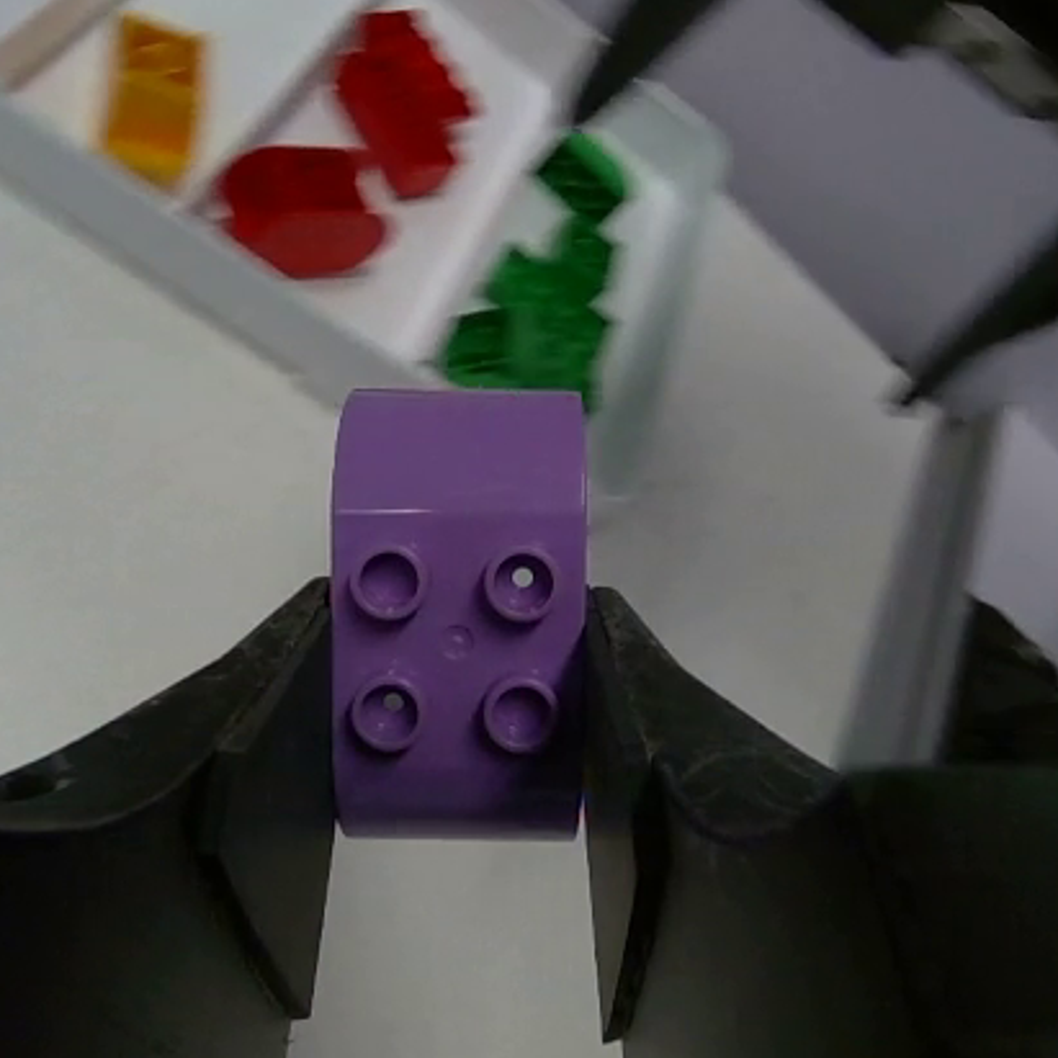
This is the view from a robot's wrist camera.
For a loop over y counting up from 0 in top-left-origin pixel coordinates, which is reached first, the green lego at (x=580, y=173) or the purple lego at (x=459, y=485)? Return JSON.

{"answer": "the green lego"}

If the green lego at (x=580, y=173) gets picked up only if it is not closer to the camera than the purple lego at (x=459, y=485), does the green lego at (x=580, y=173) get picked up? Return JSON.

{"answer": "yes"}

